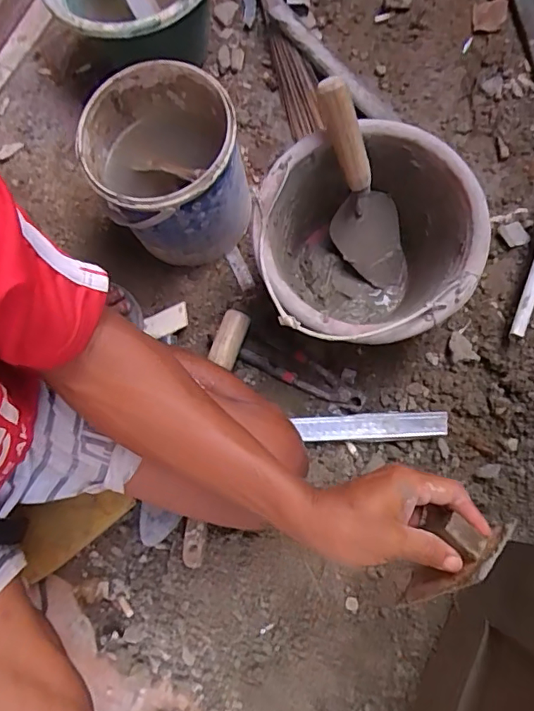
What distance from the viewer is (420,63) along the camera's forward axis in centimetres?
79.5

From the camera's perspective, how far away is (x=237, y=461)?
0.398 meters

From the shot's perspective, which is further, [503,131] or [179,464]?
[503,131]

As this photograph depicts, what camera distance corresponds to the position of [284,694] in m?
0.653

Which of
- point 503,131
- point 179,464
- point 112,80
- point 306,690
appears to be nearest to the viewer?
point 179,464

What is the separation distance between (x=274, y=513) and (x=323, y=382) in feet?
0.947

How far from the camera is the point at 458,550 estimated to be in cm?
38.2

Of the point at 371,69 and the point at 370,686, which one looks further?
the point at 371,69

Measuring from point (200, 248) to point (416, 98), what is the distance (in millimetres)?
407

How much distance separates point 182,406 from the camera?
1.320 ft

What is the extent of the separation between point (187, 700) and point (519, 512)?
48.5 centimetres

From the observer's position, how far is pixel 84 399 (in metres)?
0.402

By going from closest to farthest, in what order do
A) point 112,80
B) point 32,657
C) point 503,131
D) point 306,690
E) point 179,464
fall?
point 179,464 → point 32,657 → point 112,80 → point 306,690 → point 503,131

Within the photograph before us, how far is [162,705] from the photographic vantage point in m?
0.660

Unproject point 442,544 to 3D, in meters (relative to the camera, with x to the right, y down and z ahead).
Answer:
(0.129, 0.139, 0.382)

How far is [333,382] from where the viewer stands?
66.1 centimetres

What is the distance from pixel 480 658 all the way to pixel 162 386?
17.46 inches

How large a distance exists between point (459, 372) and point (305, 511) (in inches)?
13.94

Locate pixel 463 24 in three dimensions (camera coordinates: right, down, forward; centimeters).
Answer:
(29.9, -50.4, 79.4)

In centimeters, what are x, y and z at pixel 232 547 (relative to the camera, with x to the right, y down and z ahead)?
(-4.1, 22.9, 62.2)

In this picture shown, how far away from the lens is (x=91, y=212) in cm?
77.7

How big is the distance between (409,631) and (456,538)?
355 millimetres

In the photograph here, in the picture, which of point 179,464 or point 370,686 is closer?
point 179,464
